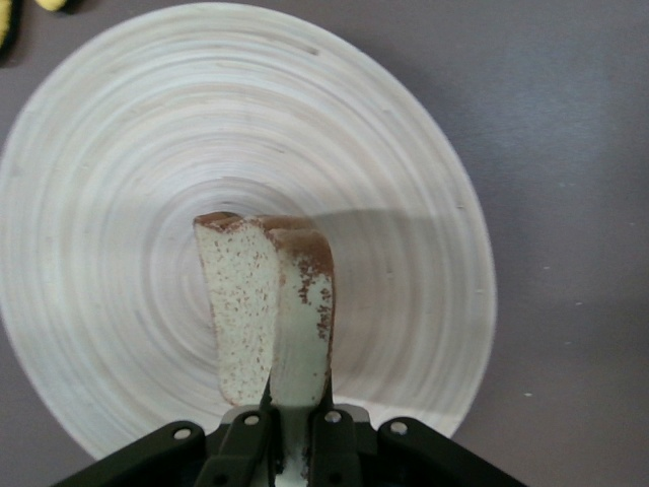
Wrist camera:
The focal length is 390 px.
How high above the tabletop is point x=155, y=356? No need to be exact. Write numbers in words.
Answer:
eighteen millimetres
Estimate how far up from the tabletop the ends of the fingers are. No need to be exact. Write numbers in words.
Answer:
ninety-four millimetres
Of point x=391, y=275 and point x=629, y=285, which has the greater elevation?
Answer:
point x=391, y=275
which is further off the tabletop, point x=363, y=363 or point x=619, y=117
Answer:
point x=363, y=363
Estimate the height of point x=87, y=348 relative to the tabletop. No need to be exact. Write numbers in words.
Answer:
twenty-eight millimetres
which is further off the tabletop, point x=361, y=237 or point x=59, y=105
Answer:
point x=59, y=105
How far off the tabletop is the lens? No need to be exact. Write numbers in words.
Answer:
two hundred thirty-nine millimetres
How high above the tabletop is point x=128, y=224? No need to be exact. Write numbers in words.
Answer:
nineteen millimetres
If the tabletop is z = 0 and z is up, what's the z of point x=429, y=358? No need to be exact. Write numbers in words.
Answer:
thirty-two millimetres
